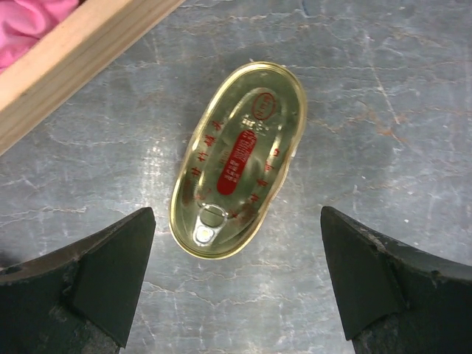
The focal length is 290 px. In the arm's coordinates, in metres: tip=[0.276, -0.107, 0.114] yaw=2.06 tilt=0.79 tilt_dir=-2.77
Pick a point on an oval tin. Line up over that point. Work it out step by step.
Oval tin: at (246, 136)
Where the gripper would land: (227, 194)
Gap right in the image: about 0.014 m
Gap up in the image: about 0.042 m
Image right, in the arm's axes = (cos(yaw), sin(yaw)) = (cos(2.06), sin(2.06)) = (-0.470, 0.883)
Image up, in the arm's axes = (-sin(yaw), cos(yaw)) = (-0.883, -0.470)
Move = gap right * image right + gap up * image up = 0.014 * (-0.470, 0.883) + 0.042 * (-0.883, -0.470) = (-0.044, -0.007) m
Goal = tip + move = (0.276, -0.107) + (-0.044, -0.007) = (0.232, -0.114) m
Distance to move = sqrt((-0.044)^2 + (-0.007)^2) = 0.045 m
Already lined up (within 0.02 m)? 0.045 >= 0.02, so no
